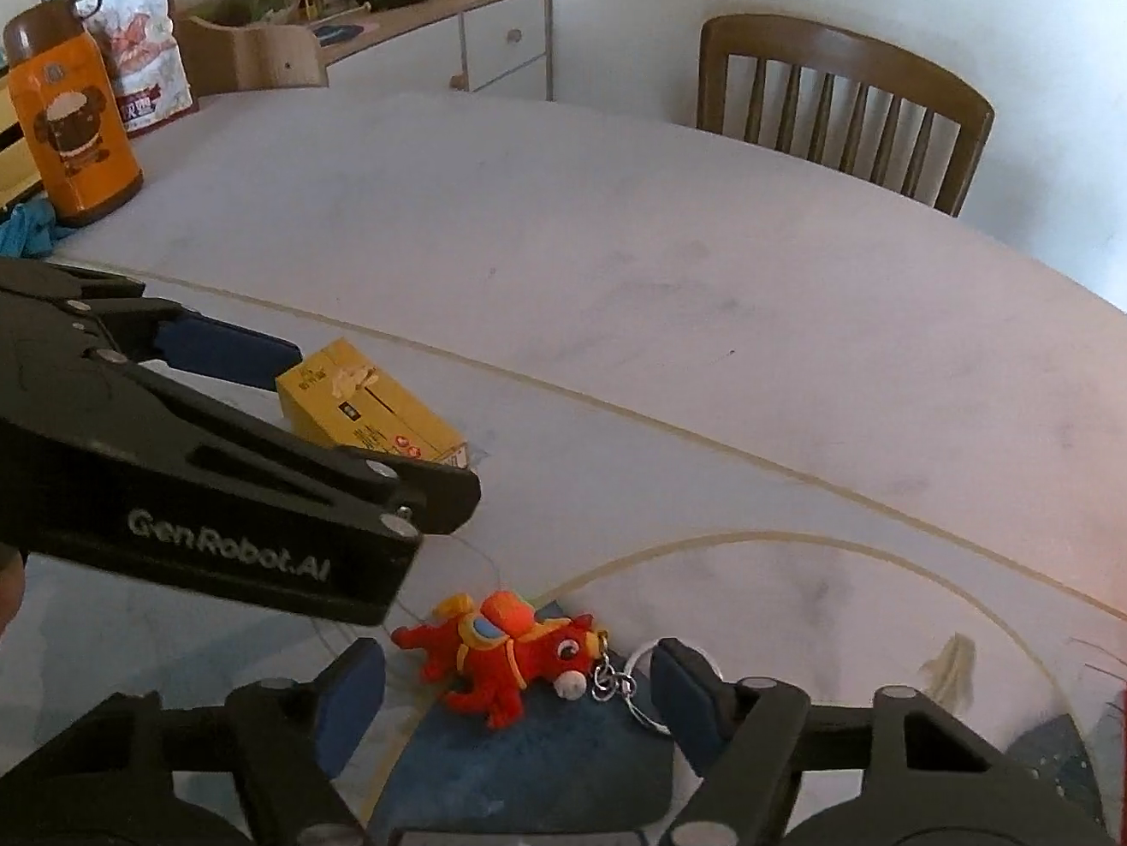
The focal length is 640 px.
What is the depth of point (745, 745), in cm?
7.4
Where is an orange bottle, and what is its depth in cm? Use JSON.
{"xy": [60, 83], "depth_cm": 29.6}
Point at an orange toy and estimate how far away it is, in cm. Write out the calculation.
Position in the image: (502, 647)
Edges: (430, 682), (591, 615)
Size in pixels = √((591 - 430)² + (682 - 615)²) = 174 px
True size ≈ 4.9 cm
Depth = focal length × true size / size in pixels = 640 × 4.9 / 174 = 18.0 cm
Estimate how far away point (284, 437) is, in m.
0.115
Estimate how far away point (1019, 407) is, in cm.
23.6
